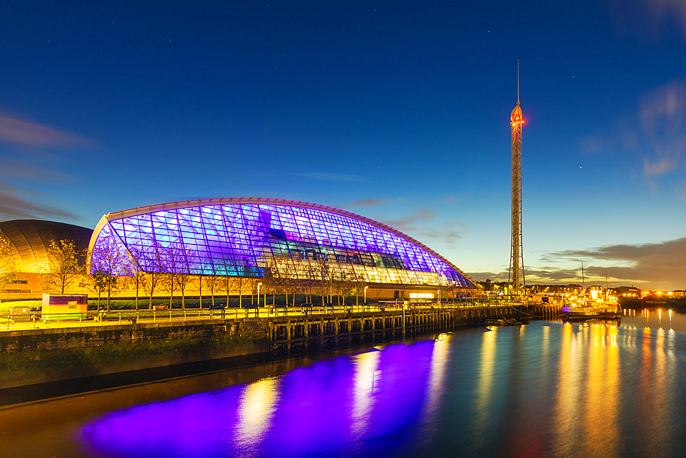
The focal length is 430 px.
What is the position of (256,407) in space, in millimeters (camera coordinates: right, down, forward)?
(-5058, 10396, 25250)

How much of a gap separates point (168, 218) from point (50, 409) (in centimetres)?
5060

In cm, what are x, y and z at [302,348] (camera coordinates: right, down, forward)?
(-407, 1210, 4391)

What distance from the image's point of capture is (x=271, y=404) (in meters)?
26.0

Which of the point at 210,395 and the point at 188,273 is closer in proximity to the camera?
the point at 210,395

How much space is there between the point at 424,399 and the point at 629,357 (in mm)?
32312

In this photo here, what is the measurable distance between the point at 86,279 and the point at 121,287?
30.0 ft

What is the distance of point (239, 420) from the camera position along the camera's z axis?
23.0m

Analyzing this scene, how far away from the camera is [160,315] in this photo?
127 ft

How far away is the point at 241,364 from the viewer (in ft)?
116

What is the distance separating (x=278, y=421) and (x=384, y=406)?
22.8 ft

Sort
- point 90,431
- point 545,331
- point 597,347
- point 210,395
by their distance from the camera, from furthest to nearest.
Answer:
point 545,331 → point 597,347 → point 210,395 → point 90,431

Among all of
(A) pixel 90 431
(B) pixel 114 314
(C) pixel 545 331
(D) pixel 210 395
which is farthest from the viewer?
(C) pixel 545 331

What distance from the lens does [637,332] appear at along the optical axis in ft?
254

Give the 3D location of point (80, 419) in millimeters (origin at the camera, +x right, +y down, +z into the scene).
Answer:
(-13325, 9650, 22000)

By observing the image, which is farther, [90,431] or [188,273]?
[188,273]

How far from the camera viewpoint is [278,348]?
41594mm

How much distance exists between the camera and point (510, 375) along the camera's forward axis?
3678cm

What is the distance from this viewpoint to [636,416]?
25.6 metres

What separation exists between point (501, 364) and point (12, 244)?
6885cm

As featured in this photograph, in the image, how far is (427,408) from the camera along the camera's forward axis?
26547mm

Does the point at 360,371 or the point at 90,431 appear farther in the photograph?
the point at 360,371

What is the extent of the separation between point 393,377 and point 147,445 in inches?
773
